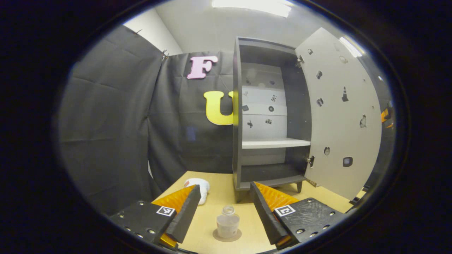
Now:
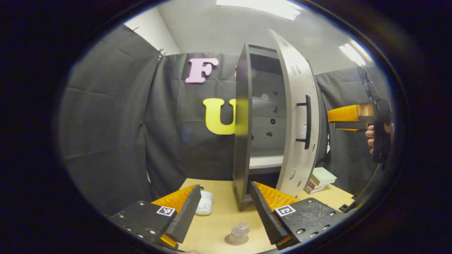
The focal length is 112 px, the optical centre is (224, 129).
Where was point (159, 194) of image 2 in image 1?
[159, 188]
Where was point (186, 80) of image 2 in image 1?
[188, 76]
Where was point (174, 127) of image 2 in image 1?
[176, 119]
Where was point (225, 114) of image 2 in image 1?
[224, 106]
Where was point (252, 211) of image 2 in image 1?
[249, 204]
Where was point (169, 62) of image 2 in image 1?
[172, 61]
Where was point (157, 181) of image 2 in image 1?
[158, 173]
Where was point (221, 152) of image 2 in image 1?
[221, 143]
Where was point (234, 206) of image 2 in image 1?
[232, 199]
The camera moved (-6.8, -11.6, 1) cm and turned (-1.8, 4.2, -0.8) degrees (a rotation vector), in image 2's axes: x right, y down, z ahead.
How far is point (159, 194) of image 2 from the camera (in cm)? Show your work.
Same point in image 1: (159, 188)
Lens distortion: too large to triangulate
Depth by eye ≈ 83.3 cm
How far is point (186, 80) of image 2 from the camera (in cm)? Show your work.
Same point in image 1: (188, 76)
Lens distortion: too large to triangulate
Depth by eye ≈ 90.7 cm
